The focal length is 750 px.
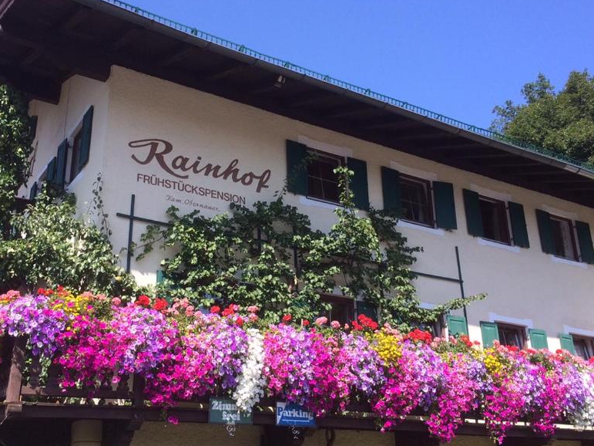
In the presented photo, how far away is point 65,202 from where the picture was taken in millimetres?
9606

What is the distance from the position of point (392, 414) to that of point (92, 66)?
582cm

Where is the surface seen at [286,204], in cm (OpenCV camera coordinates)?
(-16, -27, 1096)

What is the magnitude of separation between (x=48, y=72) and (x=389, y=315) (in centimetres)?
630

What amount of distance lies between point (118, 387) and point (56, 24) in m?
4.91

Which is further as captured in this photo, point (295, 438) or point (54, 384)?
point (295, 438)

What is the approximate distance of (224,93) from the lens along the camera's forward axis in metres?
10.9

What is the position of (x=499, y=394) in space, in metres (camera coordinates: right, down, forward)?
(2.63, 2.23, 9.99)

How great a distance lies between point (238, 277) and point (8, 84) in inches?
169

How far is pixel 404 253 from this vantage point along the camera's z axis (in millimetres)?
11812

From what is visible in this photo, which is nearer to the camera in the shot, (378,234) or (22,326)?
(22,326)

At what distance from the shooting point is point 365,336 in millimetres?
9310

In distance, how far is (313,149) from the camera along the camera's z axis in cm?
1180

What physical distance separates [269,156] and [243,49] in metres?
1.78

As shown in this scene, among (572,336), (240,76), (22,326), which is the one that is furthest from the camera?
(572,336)

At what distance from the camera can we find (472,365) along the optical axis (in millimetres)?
9861

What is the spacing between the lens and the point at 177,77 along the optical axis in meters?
10.5

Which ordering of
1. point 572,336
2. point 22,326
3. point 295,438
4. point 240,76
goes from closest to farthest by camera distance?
point 22,326 → point 295,438 → point 240,76 → point 572,336

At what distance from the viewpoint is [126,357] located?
7256mm

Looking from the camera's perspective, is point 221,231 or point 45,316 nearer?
point 45,316

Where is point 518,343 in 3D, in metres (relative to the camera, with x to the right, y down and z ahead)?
(3.76, 2.05, 13.08)

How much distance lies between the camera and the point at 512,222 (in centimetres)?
1404

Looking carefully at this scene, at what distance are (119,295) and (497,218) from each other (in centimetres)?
790
